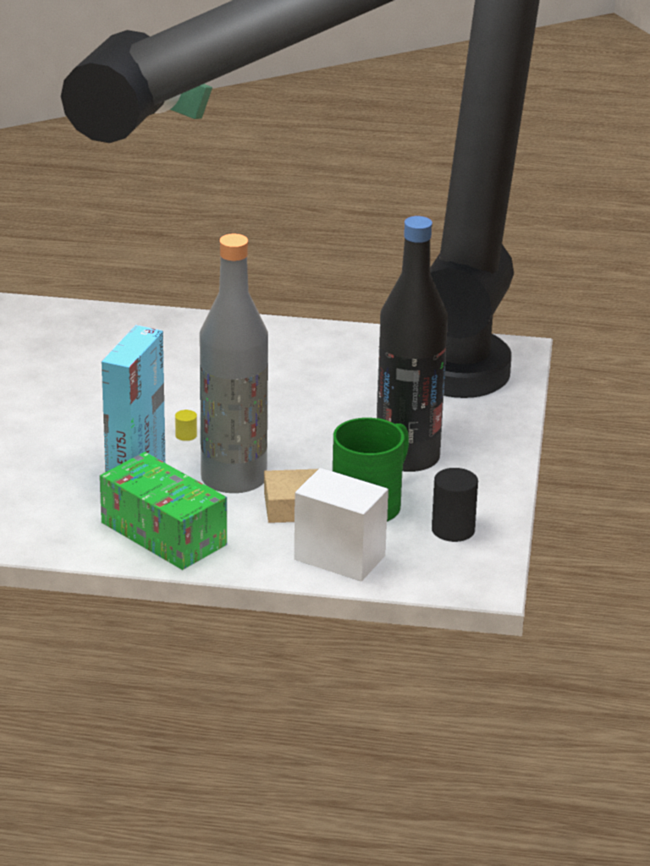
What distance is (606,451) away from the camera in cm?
440.3

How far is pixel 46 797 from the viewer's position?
3.526 meters

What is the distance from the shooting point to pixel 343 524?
96.50 inches

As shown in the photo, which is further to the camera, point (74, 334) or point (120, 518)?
point (74, 334)

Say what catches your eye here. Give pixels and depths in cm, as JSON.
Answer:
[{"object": "box", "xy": [163, 510], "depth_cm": 247.1}]

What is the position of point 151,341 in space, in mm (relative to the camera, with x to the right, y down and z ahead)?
(-191, -101, 2551)

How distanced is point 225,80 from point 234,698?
246.8 centimetres

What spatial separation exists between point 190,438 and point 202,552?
9.55 inches

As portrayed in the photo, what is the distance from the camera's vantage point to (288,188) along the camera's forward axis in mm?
5344

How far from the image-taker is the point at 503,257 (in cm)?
279.1

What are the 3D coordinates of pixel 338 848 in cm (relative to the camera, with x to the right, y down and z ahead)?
(2.1, 61.8, 344.3)

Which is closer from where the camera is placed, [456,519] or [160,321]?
[456,519]

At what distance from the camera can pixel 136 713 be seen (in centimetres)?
370.4

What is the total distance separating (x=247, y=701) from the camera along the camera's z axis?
147.06 inches

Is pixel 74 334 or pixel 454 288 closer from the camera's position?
pixel 454 288

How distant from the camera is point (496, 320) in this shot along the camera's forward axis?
483.1 centimetres

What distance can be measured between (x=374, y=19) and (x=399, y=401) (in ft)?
11.454

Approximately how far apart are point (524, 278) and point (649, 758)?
1597 mm
